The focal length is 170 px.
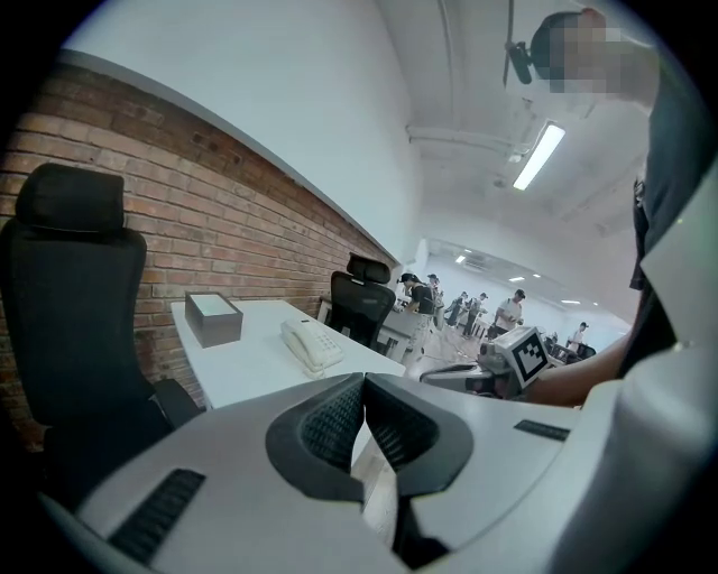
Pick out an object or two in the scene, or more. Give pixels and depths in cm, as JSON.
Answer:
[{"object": "brick wall", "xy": [212, 214], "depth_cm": 53.3}]

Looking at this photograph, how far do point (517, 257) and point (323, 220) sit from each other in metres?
3.381

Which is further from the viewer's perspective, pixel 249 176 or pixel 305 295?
pixel 305 295

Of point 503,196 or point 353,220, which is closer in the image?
point 353,220

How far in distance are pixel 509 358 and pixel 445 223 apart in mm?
3362

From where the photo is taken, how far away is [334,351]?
0.570 m

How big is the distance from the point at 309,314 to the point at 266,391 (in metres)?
1.069

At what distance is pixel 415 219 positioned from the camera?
3.092 metres

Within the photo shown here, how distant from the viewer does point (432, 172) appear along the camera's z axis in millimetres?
2487

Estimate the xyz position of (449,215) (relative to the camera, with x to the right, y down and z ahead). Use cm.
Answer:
(165.8, -139.9, 287.7)

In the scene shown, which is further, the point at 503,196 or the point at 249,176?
the point at 503,196

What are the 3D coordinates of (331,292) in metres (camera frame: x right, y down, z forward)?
(-0.242, 0.024, 1.323)

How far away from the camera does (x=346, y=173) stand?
0.989 m

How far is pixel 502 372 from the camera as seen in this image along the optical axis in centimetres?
18.3

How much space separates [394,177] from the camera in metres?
1.677

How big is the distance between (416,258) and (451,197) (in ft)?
4.617

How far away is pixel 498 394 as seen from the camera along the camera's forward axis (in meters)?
0.178

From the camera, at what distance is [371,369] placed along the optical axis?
580mm
